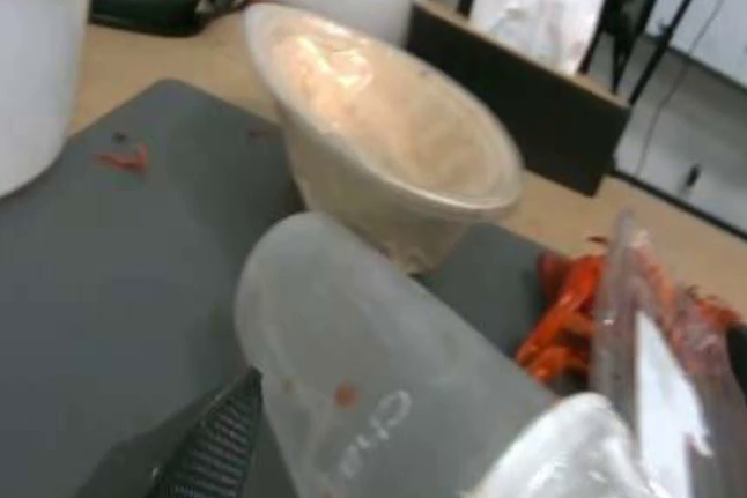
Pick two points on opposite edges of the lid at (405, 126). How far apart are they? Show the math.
Physical span ≈ 16.5 cm
Opposite edges: (248, 42), (521, 189)
Apparent span = sqrt((521 - 248)^2 + (189 - 42)^2) = 310 px
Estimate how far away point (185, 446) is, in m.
0.09
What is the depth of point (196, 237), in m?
0.30
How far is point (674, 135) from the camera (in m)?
2.72
